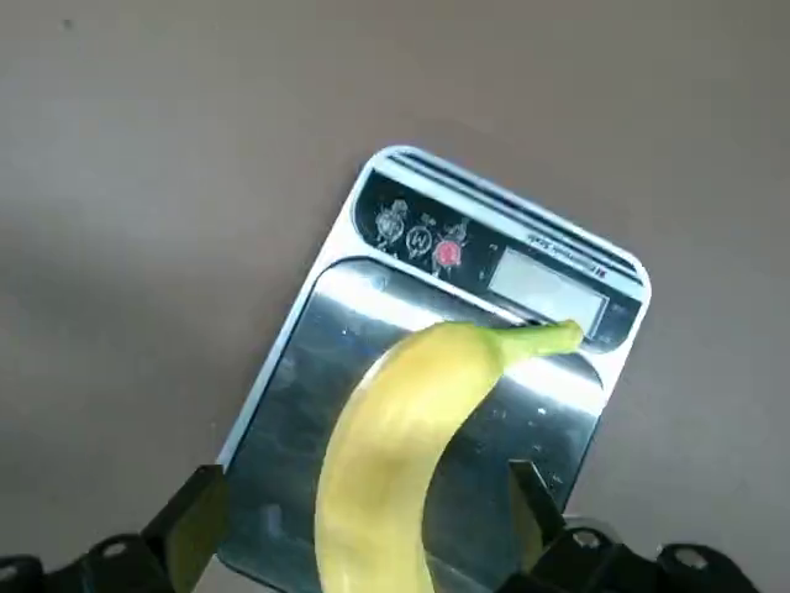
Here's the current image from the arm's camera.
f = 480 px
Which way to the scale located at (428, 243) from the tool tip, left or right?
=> right
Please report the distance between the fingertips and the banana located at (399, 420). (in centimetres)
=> about 2.0cm
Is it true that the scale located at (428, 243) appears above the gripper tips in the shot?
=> yes
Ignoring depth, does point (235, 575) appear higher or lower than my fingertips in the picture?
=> lower
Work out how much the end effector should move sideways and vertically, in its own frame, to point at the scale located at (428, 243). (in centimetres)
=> right by 2.3cm, then up by 7.2cm
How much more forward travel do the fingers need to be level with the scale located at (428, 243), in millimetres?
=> about 65mm
